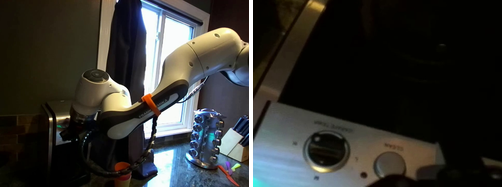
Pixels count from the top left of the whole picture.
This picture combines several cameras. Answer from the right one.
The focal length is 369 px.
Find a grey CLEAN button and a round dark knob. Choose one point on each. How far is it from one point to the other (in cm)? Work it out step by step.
Grey CLEAN button: pixel (390, 164), depth ≈ 16.4 cm
Round dark knob: pixel (327, 151), depth ≈ 16.2 cm
Offset in the image plane ≈ 2.8 cm
Depth offset = 16.4 − 16.2 = 0.2 cm
Distance = √(offset in the image plane² + depth offset²) = √(2.8² + 0.2²) = 2.8 cm
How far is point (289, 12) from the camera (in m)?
0.443
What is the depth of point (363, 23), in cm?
35.2
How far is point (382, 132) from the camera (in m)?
0.172
